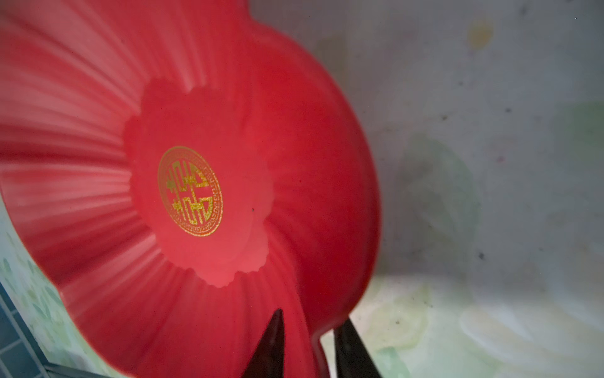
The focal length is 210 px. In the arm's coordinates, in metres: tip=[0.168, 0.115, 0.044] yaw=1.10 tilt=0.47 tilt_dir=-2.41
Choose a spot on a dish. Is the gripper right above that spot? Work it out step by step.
Dish: at (97, 196)
Spot straight below the gripper: (304, 318)
Gap right in the picture ≈ -0.182 m
Gap up in the picture ≈ 0.029 m
Picture right, in the arm's axes = (cos(yaw), sin(yaw)) = (cos(1.10), sin(1.10)) = (0.454, 0.891)
Picture up, in the arm's axes = (-sin(yaw), cos(yaw)) = (-0.891, 0.454)
Move = gap right × picture right + gap up × picture up = -0.182 × (0.454, 0.891) + 0.029 × (-0.891, 0.454) = (-0.108, -0.149) m
Goal = tip + move = (0.168, 0.115) + (-0.108, -0.149) = (0.060, -0.034) m
Length of the move = √((-0.108)² + (-0.149)²) = 0.184 m
Lined up (within 0.02 m)? 0.184 ≥ 0.02, so no
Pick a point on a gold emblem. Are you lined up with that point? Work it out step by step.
Gold emblem: at (190, 191)
Spot straight below the gripper: (304, 318)
Gap right in the picture ≈ -0.093 m
Gap up in the picture ≈ 0.038 m
Picture right, in the arm's axes = (cos(yaw), sin(yaw)) = (cos(1.10), sin(1.10)) = (0.454, 0.891)
Picture up, in the arm's axes = (-sin(yaw), cos(yaw)) = (-0.891, 0.454)
Move = gap right × picture right + gap up × picture up = -0.093 × (0.454, 0.891) + 0.038 × (-0.891, 0.454) = (-0.076, -0.066) m
Goal = tip + move = (0.168, 0.115) + (-0.076, -0.066) = (0.092, 0.049) m
Length of the move = √((-0.076)² + (-0.066)²) = 0.101 m
Lined up (within 0.02 m)? 0.101 ≥ 0.02, so no
